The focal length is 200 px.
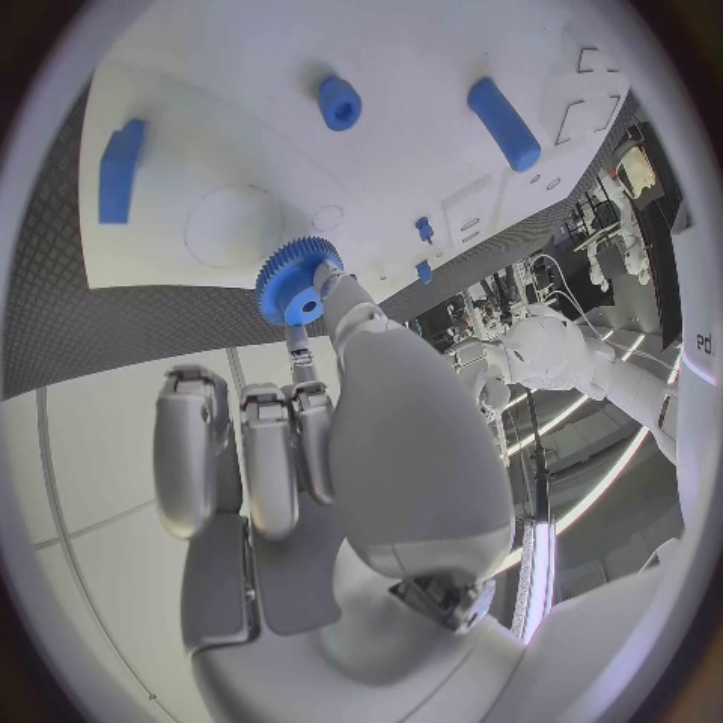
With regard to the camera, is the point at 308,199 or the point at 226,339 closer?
the point at 308,199

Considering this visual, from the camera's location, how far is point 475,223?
0.658 ft

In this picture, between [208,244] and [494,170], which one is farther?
[494,170]

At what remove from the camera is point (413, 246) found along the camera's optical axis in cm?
22.4

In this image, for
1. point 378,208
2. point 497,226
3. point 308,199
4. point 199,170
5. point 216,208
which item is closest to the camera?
point 199,170

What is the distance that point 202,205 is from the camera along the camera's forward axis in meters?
0.08

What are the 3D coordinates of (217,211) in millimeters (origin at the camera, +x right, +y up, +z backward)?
(-76, 67, -86)

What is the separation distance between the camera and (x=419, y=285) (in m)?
0.39

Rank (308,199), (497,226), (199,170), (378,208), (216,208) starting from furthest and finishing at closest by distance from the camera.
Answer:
(497,226) → (378,208) → (308,199) → (216,208) → (199,170)

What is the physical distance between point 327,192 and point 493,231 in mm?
274

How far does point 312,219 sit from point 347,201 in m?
0.03

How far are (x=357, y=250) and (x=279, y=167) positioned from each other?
0.385ft

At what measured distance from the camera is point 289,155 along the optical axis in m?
0.08

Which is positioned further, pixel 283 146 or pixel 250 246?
pixel 250 246

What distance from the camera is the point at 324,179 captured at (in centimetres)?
10.1

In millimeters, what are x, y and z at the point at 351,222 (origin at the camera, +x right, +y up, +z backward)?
(-2, 90, -148)

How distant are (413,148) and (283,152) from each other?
0.08 m

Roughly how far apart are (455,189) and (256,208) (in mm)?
161

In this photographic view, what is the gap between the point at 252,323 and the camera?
244mm

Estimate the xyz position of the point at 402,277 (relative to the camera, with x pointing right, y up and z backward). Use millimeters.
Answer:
(79, 110, -315)

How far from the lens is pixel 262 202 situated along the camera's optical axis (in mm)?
97

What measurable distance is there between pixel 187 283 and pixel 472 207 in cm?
26.9

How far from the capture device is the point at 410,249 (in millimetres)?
229
